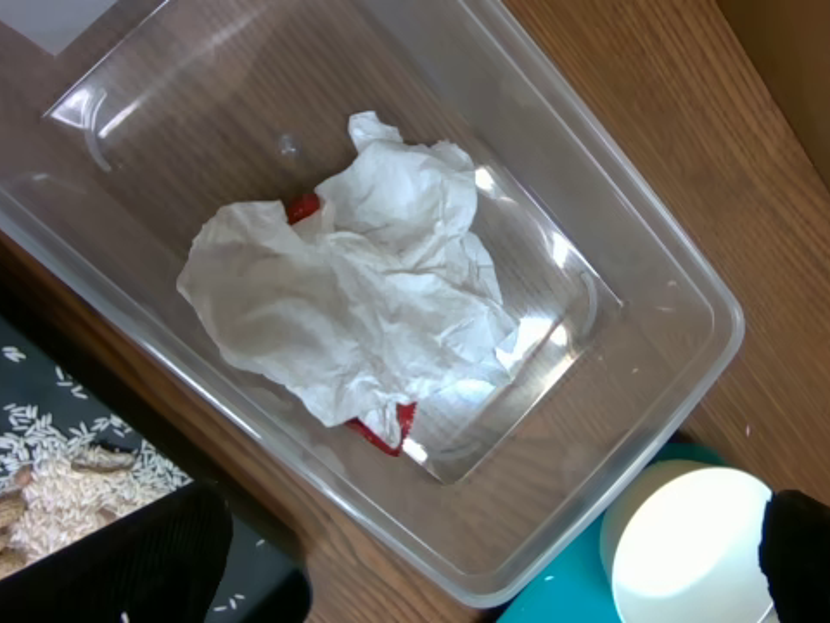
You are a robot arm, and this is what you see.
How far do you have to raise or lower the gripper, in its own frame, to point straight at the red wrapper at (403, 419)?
Move 9.7 cm down.

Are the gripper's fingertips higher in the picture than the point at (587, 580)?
Yes.

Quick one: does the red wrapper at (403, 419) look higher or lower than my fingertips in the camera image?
The red wrapper at (403, 419) is higher in the camera image.

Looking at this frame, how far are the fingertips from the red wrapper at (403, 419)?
It's 18.8 cm.

